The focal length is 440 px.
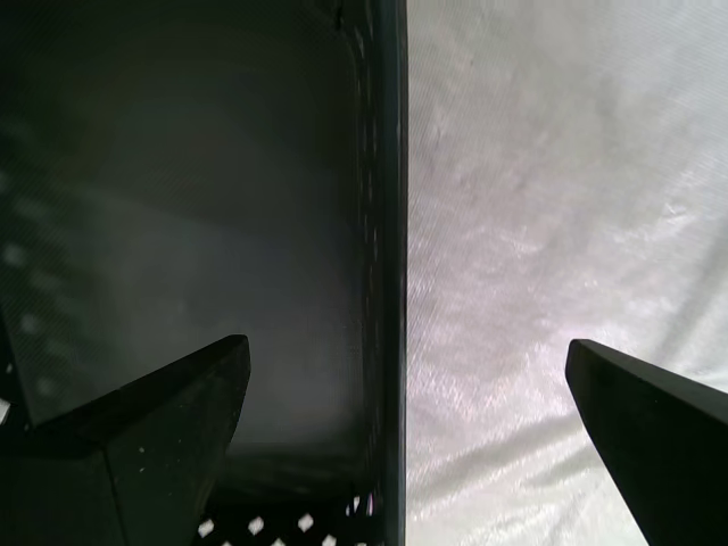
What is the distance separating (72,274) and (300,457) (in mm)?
104

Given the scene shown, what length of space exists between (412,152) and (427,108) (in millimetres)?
14

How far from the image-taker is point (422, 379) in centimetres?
16.4

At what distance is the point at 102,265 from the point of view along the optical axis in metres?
0.145

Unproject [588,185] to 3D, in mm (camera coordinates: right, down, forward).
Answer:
(72, -30, 145)

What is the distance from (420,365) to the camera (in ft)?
0.533

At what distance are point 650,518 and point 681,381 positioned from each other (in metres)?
0.025

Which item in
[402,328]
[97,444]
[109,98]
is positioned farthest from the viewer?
[109,98]

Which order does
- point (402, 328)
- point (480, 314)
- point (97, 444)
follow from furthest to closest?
point (480, 314) → point (402, 328) → point (97, 444)

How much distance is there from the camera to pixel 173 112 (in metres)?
0.133

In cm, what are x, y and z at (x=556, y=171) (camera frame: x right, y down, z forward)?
(6.0, -3.4, 14.4)

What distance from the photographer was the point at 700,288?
0.158m

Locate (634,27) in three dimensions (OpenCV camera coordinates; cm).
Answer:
(7.9, -7.5, 13.1)

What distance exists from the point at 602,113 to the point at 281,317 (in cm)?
12.4

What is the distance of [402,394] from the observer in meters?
0.098

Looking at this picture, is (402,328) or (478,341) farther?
(478,341)

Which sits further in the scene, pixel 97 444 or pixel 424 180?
pixel 424 180

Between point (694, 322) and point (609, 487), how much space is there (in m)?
0.077

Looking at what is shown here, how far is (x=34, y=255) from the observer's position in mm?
143

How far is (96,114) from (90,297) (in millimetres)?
60

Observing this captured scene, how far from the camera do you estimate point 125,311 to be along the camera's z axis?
150mm

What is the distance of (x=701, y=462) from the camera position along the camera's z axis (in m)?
0.069

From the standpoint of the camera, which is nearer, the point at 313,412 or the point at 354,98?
the point at 354,98
